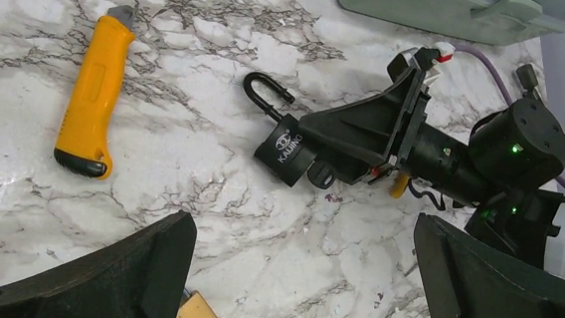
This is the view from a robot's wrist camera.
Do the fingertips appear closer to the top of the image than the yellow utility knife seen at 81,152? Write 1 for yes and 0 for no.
0.
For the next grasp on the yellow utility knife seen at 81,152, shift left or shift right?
Left.
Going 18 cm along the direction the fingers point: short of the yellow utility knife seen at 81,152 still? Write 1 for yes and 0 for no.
0
